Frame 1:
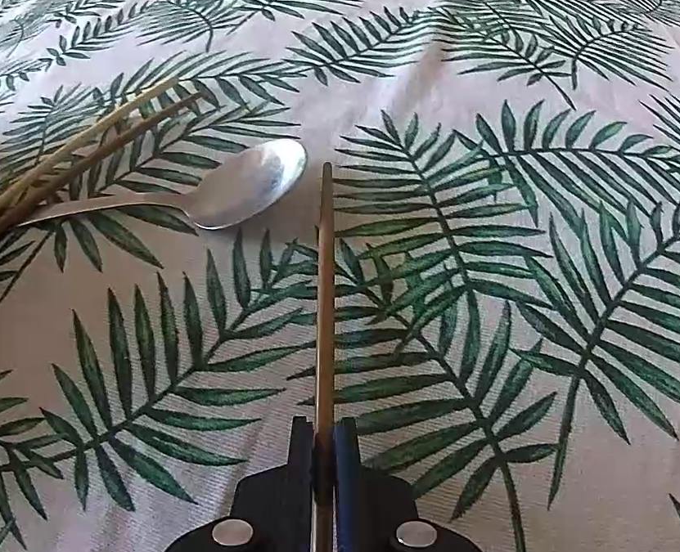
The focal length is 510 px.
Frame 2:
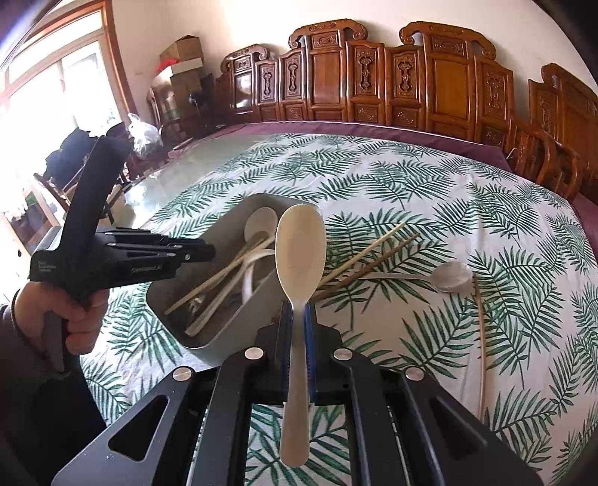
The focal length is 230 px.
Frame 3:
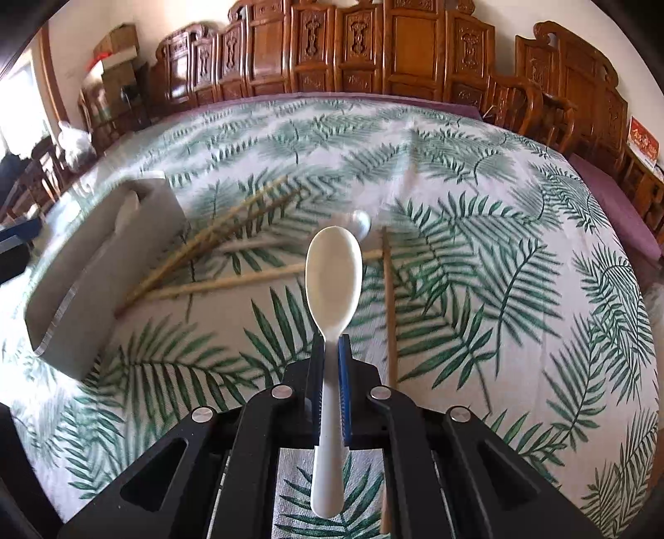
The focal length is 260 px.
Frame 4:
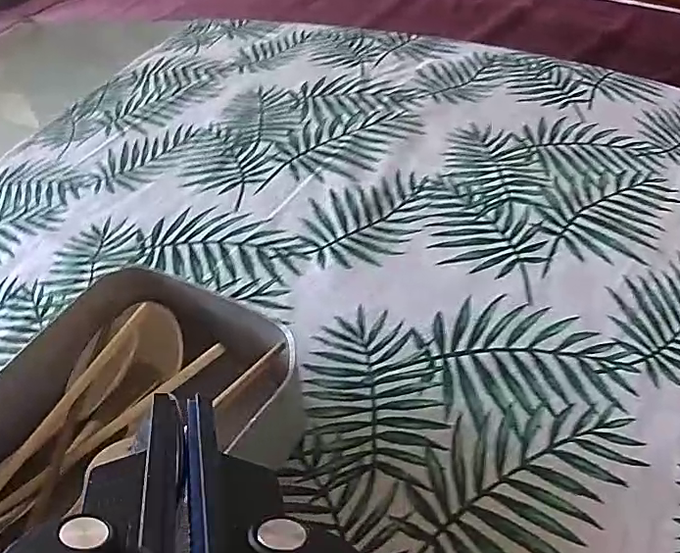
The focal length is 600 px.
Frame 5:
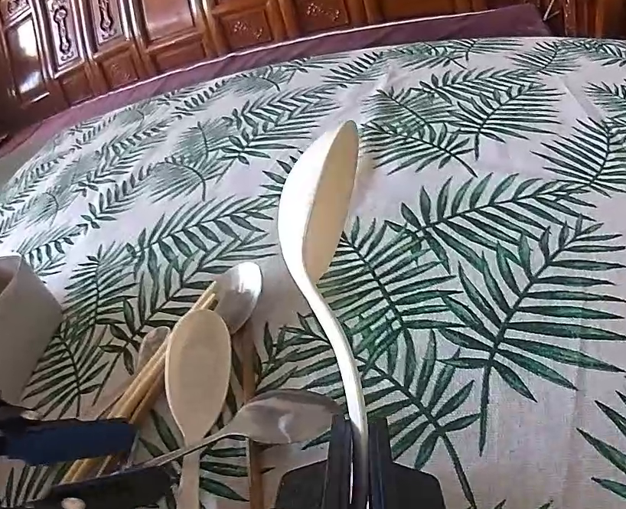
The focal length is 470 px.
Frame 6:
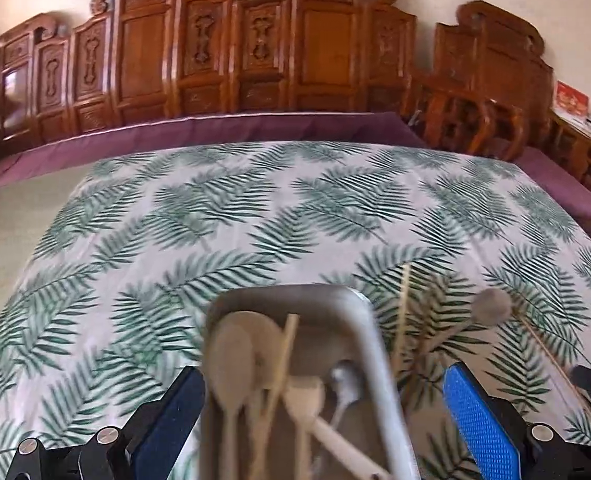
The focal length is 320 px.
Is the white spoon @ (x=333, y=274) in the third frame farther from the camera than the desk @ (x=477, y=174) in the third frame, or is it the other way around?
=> The desk
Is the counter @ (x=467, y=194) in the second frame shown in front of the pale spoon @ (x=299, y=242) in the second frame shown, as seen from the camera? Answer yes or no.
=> No
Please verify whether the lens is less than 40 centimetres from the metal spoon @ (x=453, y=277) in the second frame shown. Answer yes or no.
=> Yes
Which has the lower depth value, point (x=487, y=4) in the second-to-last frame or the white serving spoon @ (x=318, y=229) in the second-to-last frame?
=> The white serving spoon @ (x=318, y=229) in the second-to-last frame
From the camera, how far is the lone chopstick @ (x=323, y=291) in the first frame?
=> 15.5 centimetres
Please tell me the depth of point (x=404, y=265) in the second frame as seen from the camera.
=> 24.8 centimetres
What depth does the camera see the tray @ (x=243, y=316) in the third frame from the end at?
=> 27.1 centimetres
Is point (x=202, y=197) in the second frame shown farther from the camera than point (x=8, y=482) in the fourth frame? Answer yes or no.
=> Yes
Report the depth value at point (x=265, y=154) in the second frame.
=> 57.8 centimetres
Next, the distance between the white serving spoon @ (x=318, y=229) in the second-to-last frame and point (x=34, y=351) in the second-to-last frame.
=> 24.8 centimetres
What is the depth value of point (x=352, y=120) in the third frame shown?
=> 36.3 centimetres
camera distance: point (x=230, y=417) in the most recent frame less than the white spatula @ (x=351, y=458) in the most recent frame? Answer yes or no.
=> No
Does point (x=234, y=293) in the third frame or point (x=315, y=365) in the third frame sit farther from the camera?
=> Point (x=234, y=293) in the third frame
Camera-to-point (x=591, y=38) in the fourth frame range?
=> 81.3 centimetres
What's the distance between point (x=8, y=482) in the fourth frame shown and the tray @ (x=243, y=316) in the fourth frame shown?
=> 14.2 centimetres
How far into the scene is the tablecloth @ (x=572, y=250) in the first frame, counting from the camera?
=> 16.8 centimetres
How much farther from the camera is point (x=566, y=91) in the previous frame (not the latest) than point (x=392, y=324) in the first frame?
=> 20.6 centimetres
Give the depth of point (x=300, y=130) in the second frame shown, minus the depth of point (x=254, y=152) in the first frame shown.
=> 88.0 centimetres
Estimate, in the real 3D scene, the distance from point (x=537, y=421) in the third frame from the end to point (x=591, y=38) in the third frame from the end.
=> 74.4 centimetres
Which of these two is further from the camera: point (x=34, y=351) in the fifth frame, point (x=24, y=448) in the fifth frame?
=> Point (x=34, y=351) in the fifth frame
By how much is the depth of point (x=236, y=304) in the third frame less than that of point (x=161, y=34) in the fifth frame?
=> 112.0 centimetres
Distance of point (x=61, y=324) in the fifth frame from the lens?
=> 30.5 centimetres
